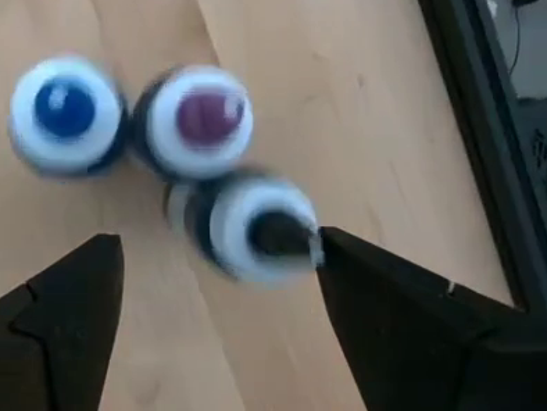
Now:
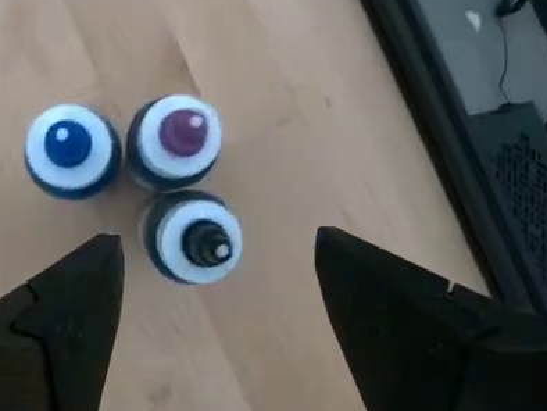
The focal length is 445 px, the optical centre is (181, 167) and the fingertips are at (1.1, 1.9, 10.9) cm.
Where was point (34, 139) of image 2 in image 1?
[20, 101]
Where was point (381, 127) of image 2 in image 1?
[415, 112]
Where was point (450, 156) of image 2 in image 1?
[490, 147]
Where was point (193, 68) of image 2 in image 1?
[212, 30]
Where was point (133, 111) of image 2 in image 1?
[143, 79]
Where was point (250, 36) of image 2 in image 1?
out of view
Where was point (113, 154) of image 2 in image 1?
[119, 131]
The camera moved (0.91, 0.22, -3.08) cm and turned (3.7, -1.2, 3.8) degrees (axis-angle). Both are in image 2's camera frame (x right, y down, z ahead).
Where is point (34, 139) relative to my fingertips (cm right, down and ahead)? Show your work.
Match in image 1: (20, 101)
Lens distortion: small
Without the rotation = (20, 101) rotated by (-3.7, 1.2, -3.8) degrees = (28, 141)
Disparity in x = 28 - 34 = -6 px, too small to triangulate
Depth ≈ 14.1 cm
Right of the camera = (x - centre x) × depth / focal length = (34 - 181) × 14.1 / 445 = -4.7 cm
Down from the camera = (y - centre y) × depth / focal length = (139 - 167) × 14.1 / 445 = -0.9 cm
Offset = (right, down, depth) - fingertips = (-4.7, -0.9, 14.1) - (1.1, 1.9, 10.9) = (-5.8, -2.8, 3.2) cm
Between the fingers? no
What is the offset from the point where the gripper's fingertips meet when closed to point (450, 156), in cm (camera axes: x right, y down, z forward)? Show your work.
Match in image 1: (490, 147)
Lens distortion: small
Without the rotation = (490, 147) rotated by (-3.7, 1.2, -3.8) degrees = (502, 155)
Disparity in x = 502 - 450 = 52 px
Pixels from centre = 502 - 181 = 321 px
Depth = (focal length × move right - pixels from centre × move ahead) / disparity = (445 × 0.91 - 321 × (-3.08)) / 52 = (404.95 - (-988.68)) / 52 = 1393.63 / 52 = 26.8 cm
Right of the camera ≈ 16.4 cm
Down from the camera ≈ -0.7 cm
Offset = (right, down, depth) - fingertips = (16.4, -0.7, 26.8) - (1.1, 1.9, 10.9) = (15.3, -2.6, 15.9) cm
Between the fingers? no
